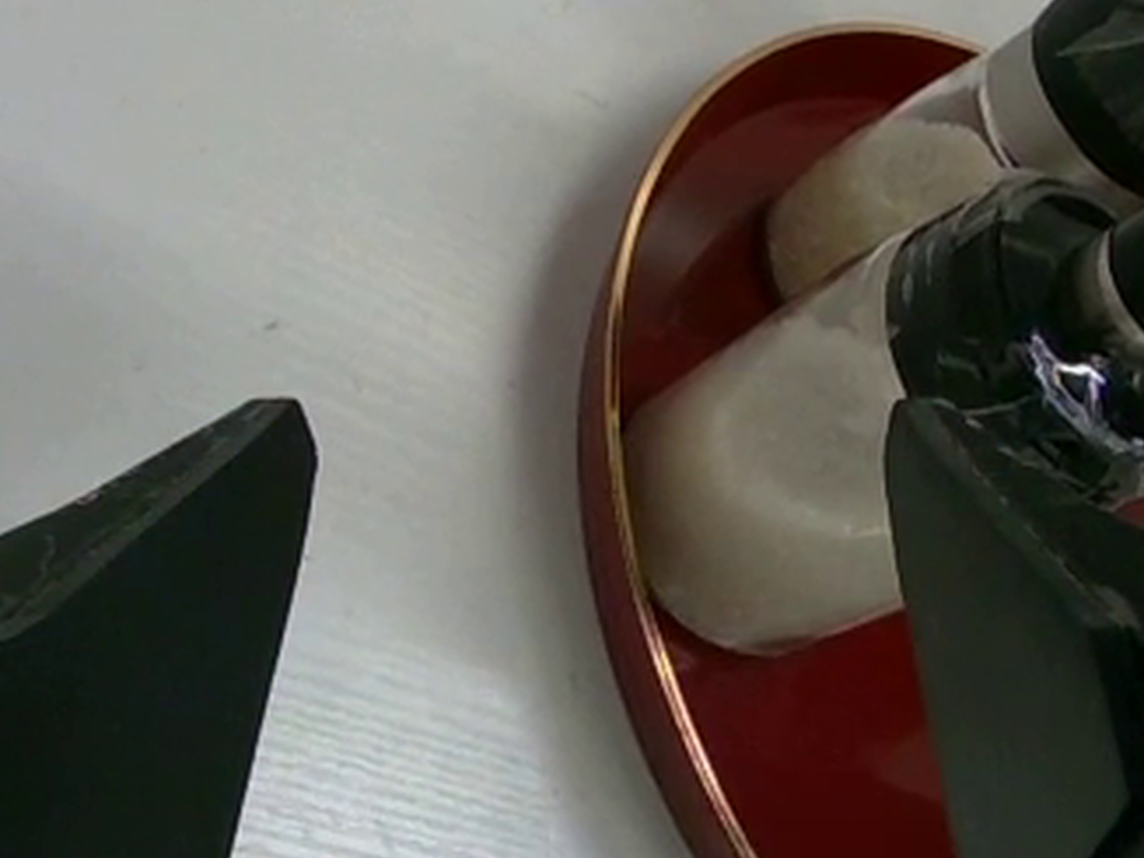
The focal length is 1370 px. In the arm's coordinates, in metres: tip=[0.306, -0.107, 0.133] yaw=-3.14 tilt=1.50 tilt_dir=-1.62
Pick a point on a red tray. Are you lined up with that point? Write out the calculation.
Red tray: at (795, 775)
Spot straight below the gripper: (204, 710)
Offset right in the picture: about 0.125 m
Offset up in the picture: about 0.006 m (measured in the arm's xy plane; from this camera angle, the point appears below the landing spot)
Picture right, in the arm's axes = (cos(yaw), sin(yaw)) = (cos(-3.14), sin(-3.14)) = (-1.000, -0.002)
Picture up, in the arm's axes = (-sin(yaw), cos(yaw)) = (0.002, -1.000)
Move = offset right * picture right + offset up * picture up = 0.125 * (-1.000, -0.002) + 0.006 * (0.002, -1.000) = (-0.125, -0.006) m
Target = tip + move = (0.306, -0.107) + (-0.125, -0.006) = (0.181, -0.113) m
Distance to move = sqrt((-0.125)^2 + (-0.006)^2) = 0.125 m
Lined up (within 0.02 m)? 0.125 >= 0.02, so no
